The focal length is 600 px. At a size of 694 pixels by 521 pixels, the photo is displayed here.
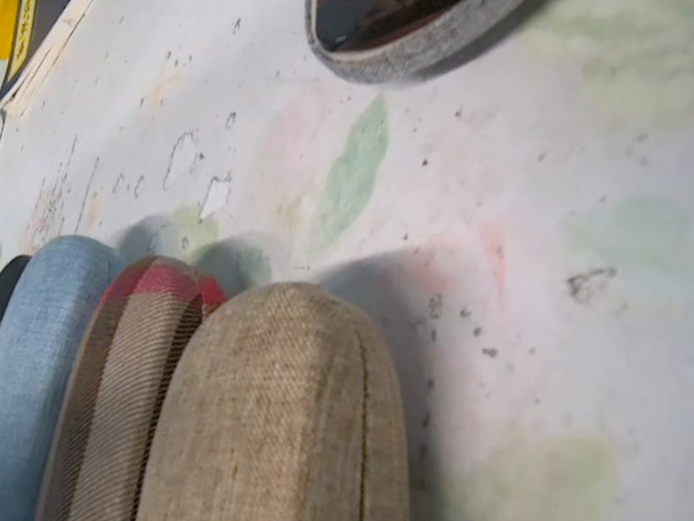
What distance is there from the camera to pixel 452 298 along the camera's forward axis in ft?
0.41

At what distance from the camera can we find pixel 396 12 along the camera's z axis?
125mm

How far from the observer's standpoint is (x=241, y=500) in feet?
0.28

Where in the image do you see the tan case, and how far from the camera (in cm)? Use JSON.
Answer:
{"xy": [245, 499], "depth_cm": 8.5}

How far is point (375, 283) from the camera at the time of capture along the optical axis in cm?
14.0

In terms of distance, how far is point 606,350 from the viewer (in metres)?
0.10

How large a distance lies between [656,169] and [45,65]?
416 millimetres

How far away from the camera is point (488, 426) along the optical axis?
109 millimetres

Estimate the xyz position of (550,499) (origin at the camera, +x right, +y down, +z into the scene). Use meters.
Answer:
(0.033, 0.036, 0.097)

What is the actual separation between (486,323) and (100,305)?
0.320 ft

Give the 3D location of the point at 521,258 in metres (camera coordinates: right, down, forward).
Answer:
(0.031, 0.001, 0.116)

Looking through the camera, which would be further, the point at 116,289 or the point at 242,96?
the point at 242,96

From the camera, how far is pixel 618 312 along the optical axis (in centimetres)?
10.1

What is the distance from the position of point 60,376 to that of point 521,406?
0.12 m

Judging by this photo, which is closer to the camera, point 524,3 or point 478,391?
point 478,391

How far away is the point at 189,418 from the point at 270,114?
0.12m

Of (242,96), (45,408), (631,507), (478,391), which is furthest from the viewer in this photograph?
(242,96)

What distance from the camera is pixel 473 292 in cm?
12.0
